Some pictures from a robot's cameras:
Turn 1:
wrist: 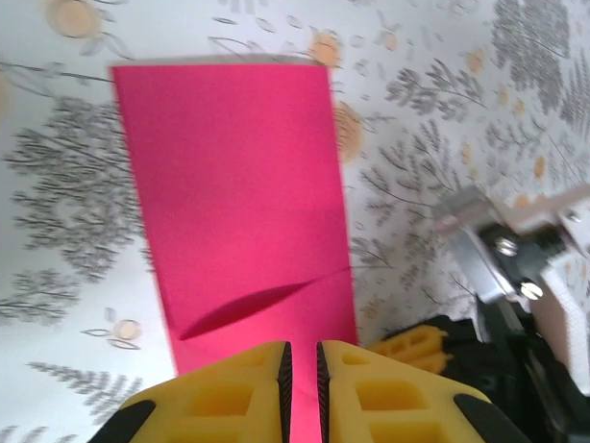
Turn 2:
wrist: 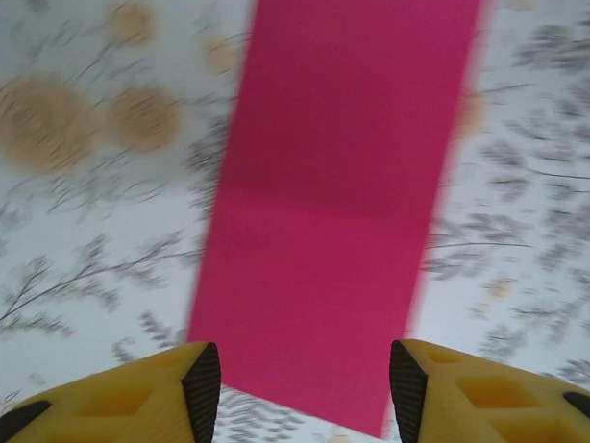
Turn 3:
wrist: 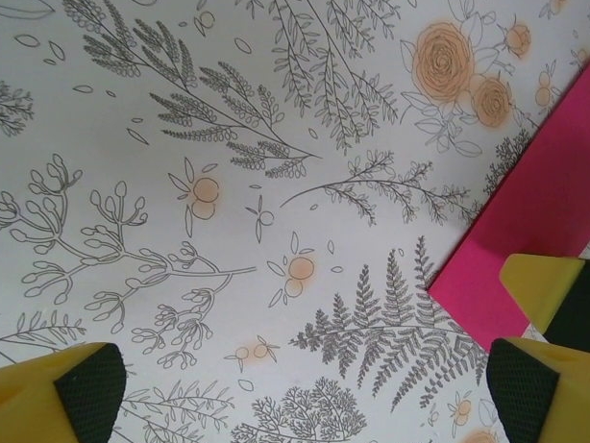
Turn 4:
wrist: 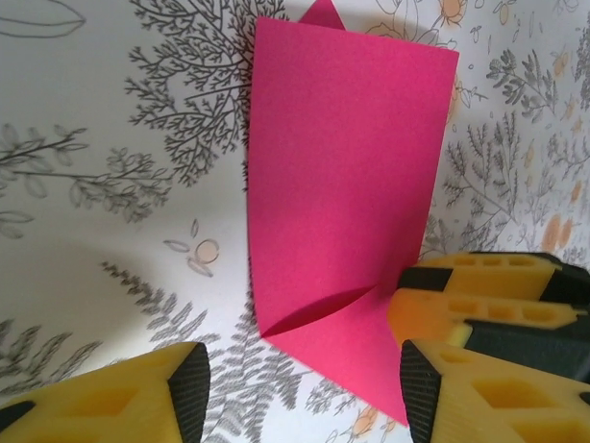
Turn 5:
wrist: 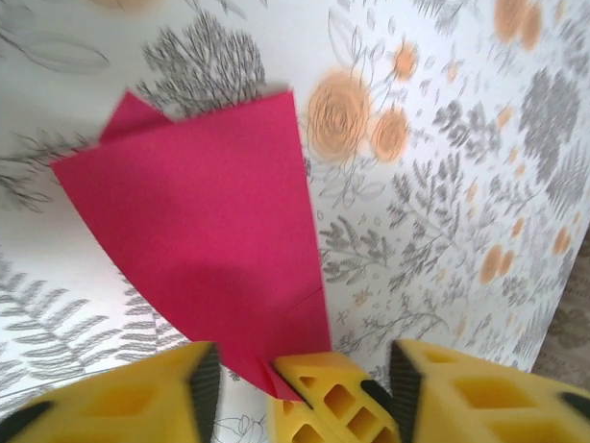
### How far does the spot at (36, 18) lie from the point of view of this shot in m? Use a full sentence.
In this image, the depth of the spot at (36, 18) is roughly 0.097 m.

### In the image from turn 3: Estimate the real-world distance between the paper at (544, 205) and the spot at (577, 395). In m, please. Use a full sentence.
The straight-line distance between the paper at (544, 205) and the spot at (577, 395) is 0.207 m.

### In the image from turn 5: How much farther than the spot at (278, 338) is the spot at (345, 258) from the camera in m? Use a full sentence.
Depth-wise, the spot at (345, 258) exceeds the spot at (278, 338) by 0.030 m.

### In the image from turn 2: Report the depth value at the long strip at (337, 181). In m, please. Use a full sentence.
The depth of the long strip at (337, 181) is 0.171 m.

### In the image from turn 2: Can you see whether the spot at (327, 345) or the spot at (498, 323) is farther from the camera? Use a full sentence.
Of the spot at (327, 345) and the spot at (498, 323), the one with the larger depth is the spot at (498, 323).

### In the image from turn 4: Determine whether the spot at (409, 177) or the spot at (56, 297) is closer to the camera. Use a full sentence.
Looking at the spot at (409, 177) and the spot at (56, 297), the camera sits closer to the spot at (56, 297).

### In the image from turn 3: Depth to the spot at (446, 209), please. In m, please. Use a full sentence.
The depth of the spot at (446, 209) is 0.209 m.

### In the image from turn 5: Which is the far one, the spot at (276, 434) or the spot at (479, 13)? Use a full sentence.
Looking at the spot at (276, 434) and the spot at (479, 13), the one further back is the spot at (479, 13).

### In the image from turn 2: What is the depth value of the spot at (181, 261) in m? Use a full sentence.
The z-distance from the camera to the spot at (181, 261) is 0.173 m.

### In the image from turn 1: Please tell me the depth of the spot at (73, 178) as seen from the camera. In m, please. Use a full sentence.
The camera sees the spot at (73, 178) at a depth of 0.118 m.

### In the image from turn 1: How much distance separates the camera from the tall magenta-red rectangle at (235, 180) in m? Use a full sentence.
The camera is separated from the tall magenta-red rectangle at (235, 180) by 0.151 m.

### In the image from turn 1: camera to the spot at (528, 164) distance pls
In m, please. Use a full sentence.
The spot at (528, 164) appears at a camera distance of 0.320 m.

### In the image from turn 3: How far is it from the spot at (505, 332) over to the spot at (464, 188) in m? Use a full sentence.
The Euclidean distance from the spot at (505, 332) to the spot at (464, 188) measures 0.103 m.

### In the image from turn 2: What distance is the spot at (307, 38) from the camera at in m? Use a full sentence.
In camera coordinates, the spot at (307, 38) has a depth of 0.167 m.

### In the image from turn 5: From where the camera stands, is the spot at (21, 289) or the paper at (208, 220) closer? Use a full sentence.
The nearer to the camera, of the spot at (21, 289) and the paper at (208, 220), is the spot at (21, 289).

